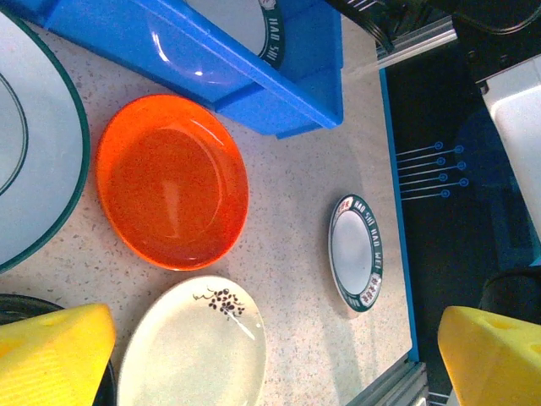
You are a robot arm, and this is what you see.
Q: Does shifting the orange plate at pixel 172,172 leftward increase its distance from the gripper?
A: yes
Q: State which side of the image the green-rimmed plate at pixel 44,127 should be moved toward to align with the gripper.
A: right
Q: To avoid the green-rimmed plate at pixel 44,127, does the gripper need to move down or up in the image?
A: down
